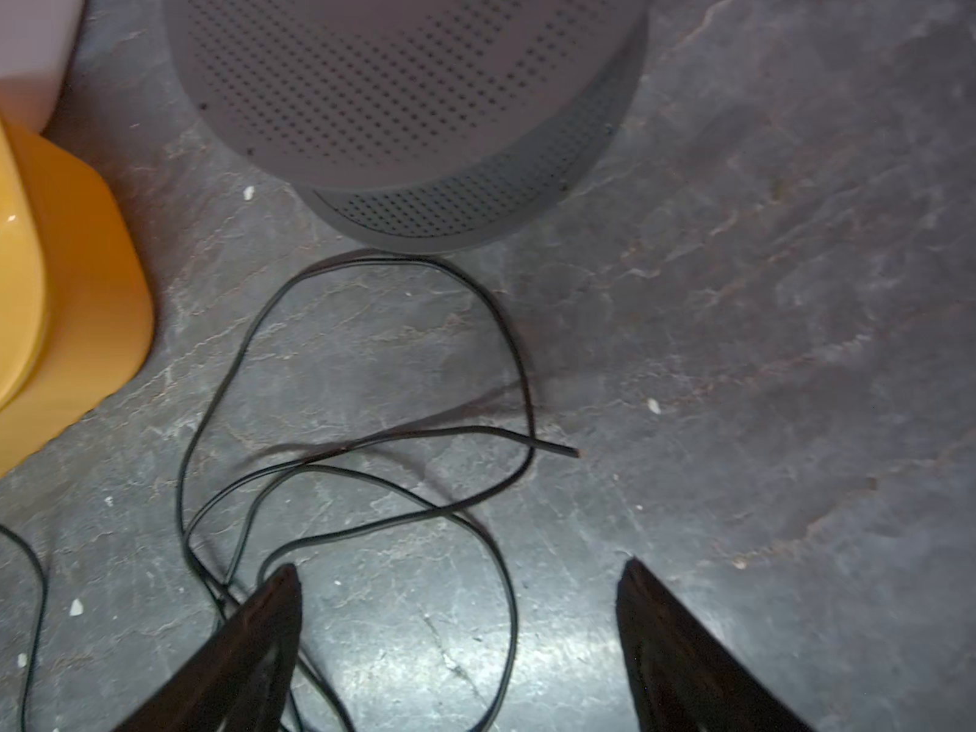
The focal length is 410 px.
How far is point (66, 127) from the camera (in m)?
0.268
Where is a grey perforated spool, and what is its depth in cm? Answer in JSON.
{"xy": [430, 115], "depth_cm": 13.7}
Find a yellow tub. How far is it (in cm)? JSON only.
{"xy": [11, 291], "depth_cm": 26.0}
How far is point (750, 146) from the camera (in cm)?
17.5
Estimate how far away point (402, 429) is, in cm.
19.9
